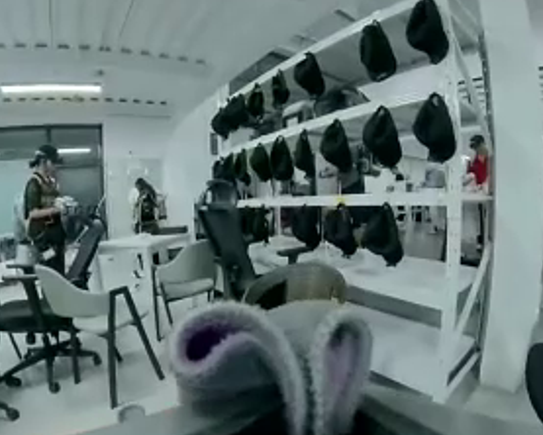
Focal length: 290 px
- camera-nearest of point column 316, row 10 and point column 518, row 316: Point column 518, row 316.
- distance point column 347, row 57 to point column 502, row 124: 3 ft.
- sensor-to-point column 347, row 57 distance: 5 ft.
- depth offset point column 204, row 226 relative to point column 504, row 32: 3 ft.
